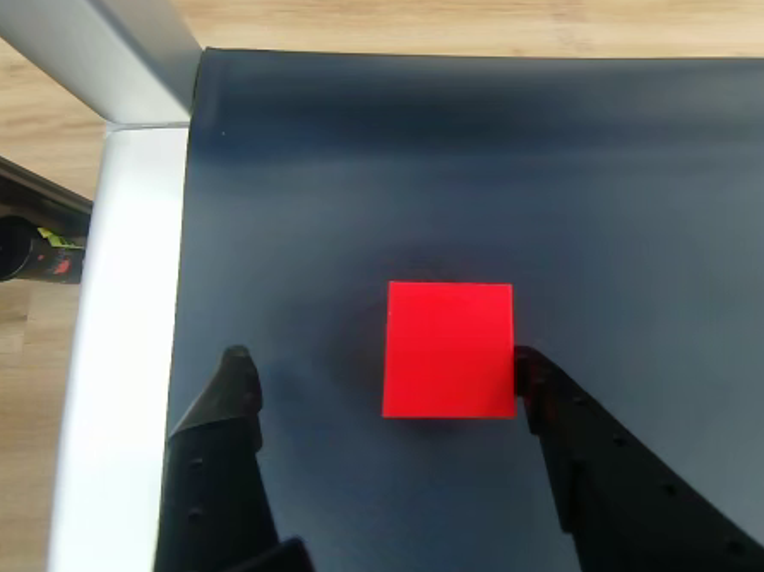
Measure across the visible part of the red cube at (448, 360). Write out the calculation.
Actual size ≈ 3.3 cm
Opposite edges: (448, 283), (448, 417)
Size in the image = 417 − 283 = 134 px
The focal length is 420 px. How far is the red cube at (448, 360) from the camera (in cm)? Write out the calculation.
Distance from the camera = focal length × actual size / size in the image = 420 × 3.3 / 134 = 10.3 cm
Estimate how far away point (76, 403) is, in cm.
11.5
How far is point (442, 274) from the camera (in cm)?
13.1
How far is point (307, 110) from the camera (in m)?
0.141
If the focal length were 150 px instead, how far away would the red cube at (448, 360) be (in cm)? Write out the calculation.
Distance from the camera = focal length × actual size / size in the image = 150 × 3.3 / 134 = 3.7 cm
